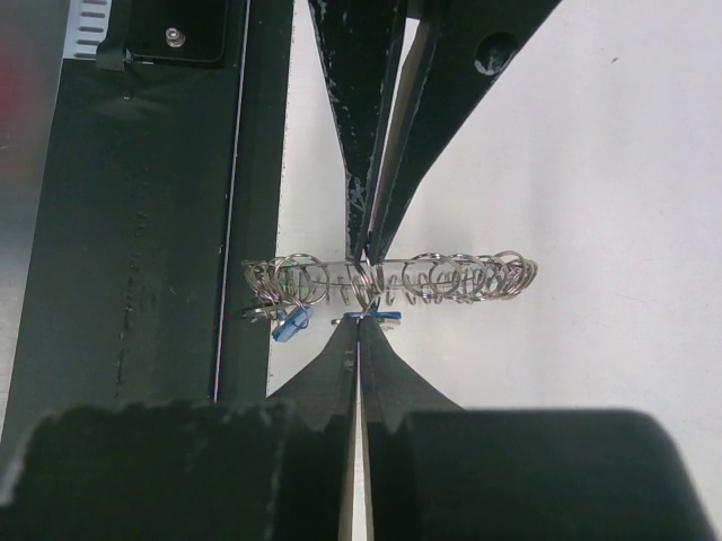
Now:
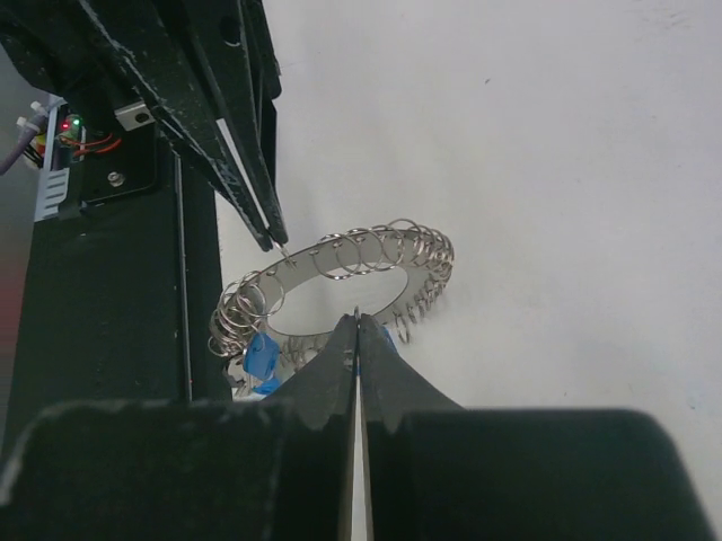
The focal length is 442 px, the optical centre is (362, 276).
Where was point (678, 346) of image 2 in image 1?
[679, 397]
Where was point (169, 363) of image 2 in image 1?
[209, 278]
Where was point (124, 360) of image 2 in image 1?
[161, 261]
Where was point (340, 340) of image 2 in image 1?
on the gripper
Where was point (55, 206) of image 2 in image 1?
[92, 45]
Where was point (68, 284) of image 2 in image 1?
[103, 154]
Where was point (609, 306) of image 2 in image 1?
[638, 343]
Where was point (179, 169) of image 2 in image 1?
[249, 47]
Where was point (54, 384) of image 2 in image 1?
[82, 267]
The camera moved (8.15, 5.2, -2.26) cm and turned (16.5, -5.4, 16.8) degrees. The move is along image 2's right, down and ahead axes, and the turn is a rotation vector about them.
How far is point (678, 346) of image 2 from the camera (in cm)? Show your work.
Same point in image 1: (679, 397)
Lens distortion: small
Corrected for the turn = (679, 397) rotated by (-16.5, 5.4, -16.8) degrees = (832, 436)
Disparity in x = 832 - 678 = 154 px
Pixels from centre = 832 - 362 = 470 px
Depth = (focal length * move right - pixels from centre * move ahead) / disparity = (442 * 8.15 - 470 * (-2.26)) / 154 = (3602.3 - (-1062.2)) / 154 = 4664.5 / 154 = 30.3 cm
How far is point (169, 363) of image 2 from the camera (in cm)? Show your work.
Same point in image 1: (209, 278)
Lens distortion: small
Corrected for the turn = (209, 278) rotated by (-16.5, 5.4, -16.8) degrees = (273, 446)
Disparity in x = 273 - 169 = 104 px
Pixels from centre = 273 - 362 = -89 px
Depth = (focal length * move right - pixels from centre * move ahead) / disparity = (442 * 8.15 - (-89) * (-2.26)) / 104 = (3602.3 - 201.14) / 104 = 3401.16 / 104 = 32.7 cm
